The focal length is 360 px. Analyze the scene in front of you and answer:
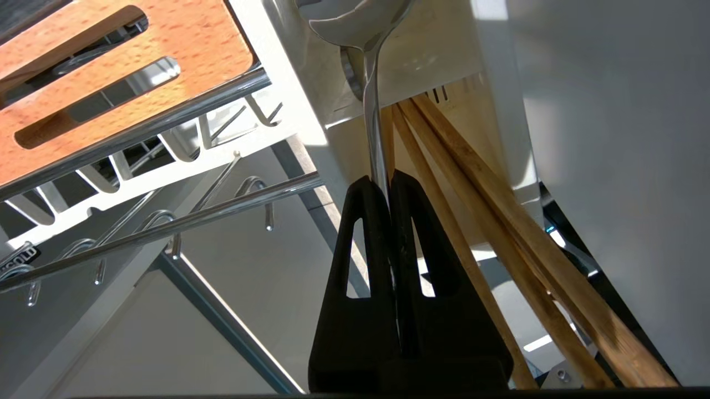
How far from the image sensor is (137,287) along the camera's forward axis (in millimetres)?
387
